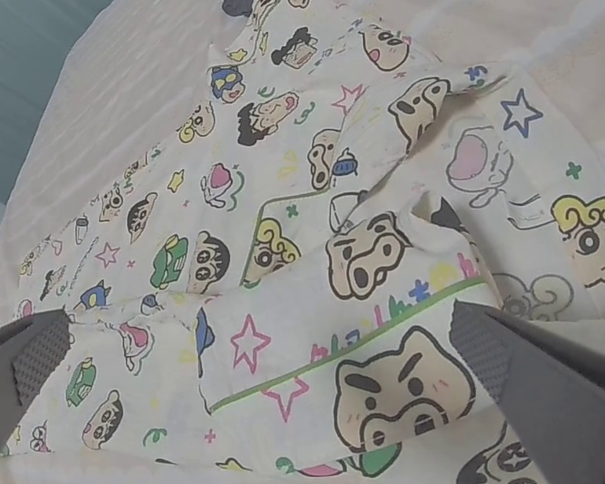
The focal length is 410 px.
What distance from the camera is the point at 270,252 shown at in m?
0.251

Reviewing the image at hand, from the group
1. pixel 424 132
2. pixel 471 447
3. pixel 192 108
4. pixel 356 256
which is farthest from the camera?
pixel 192 108

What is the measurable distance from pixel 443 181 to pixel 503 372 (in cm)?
13.8

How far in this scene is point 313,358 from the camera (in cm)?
17.5

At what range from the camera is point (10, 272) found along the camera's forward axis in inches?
23.10

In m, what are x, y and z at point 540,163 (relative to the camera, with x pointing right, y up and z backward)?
(0.112, 0.031, -0.177)

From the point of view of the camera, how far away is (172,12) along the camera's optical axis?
24.30 inches

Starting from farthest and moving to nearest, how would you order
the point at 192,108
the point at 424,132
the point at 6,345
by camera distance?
the point at 192,108
the point at 424,132
the point at 6,345

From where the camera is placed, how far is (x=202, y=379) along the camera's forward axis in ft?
0.708

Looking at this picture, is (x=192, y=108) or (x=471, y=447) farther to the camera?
(x=192, y=108)

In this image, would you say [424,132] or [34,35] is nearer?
[424,132]

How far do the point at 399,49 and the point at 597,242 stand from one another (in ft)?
0.546

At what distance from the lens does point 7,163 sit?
181.5cm

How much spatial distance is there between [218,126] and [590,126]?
0.953ft

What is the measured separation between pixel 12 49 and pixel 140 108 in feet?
4.667

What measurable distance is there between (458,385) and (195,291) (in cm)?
19.4

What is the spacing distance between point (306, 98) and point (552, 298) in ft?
0.707

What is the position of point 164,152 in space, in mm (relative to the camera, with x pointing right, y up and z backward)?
(-141, 87, -394)

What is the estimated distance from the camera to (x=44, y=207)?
60.4 cm

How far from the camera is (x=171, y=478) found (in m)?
0.236

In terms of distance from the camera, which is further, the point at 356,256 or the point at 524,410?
the point at 356,256

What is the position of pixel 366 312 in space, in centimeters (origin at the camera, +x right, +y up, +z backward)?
(2.5, -2.8, -16.4)

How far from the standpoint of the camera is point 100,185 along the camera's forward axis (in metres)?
0.488
